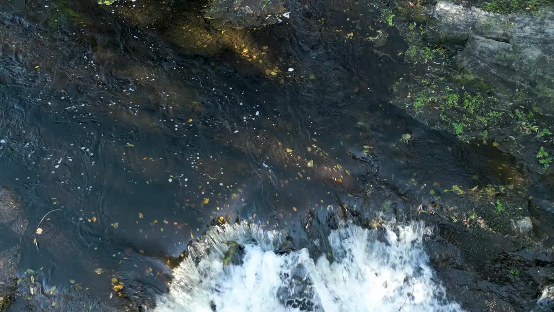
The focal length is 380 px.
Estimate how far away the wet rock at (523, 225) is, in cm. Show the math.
Endpoints: (511, 225), (532, 225)
True size ~ 32.5 cm
Apparent size = 532 - 511 = 21 px
Distance from the camera = focal length * true size / apparent size = 380 * 32.5 / 21 = 588.1 cm
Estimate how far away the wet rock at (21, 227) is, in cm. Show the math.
Endpoints: (24, 218), (18, 234)
True size ~ 27.8 cm
Apparent size = sqrt((24 - 18)**2 + (234 - 218)**2) = 17 px
Distance from the camera = focal length * true size / apparent size = 380 * 27.8 / 17 = 621.4 cm
